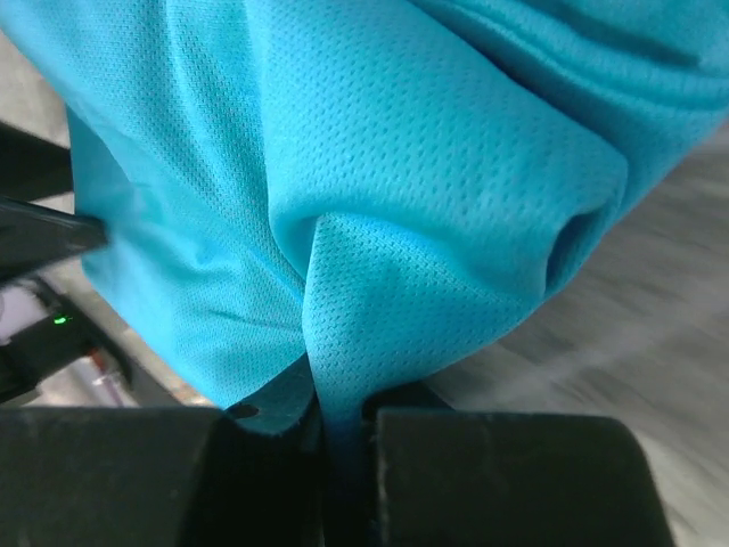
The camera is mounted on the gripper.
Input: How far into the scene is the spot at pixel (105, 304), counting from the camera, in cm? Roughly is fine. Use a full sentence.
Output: Relative to the camera, the spot at pixel (105, 304) sits at a depth of 42 cm.
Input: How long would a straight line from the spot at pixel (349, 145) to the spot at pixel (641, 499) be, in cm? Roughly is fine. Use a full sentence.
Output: distance from the spot at pixel (349, 145) to the spot at pixel (641, 499) is roughly 7 cm
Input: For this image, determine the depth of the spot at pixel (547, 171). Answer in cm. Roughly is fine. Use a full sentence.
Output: The camera is separated from the spot at pixel (547, 171) by 8 cm.
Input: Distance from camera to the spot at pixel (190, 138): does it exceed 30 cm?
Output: no
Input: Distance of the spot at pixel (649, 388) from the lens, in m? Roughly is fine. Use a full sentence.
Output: The spot at pixel (649, 388) sits 0.11 m from the camera.
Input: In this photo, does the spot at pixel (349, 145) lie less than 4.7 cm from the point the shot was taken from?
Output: no
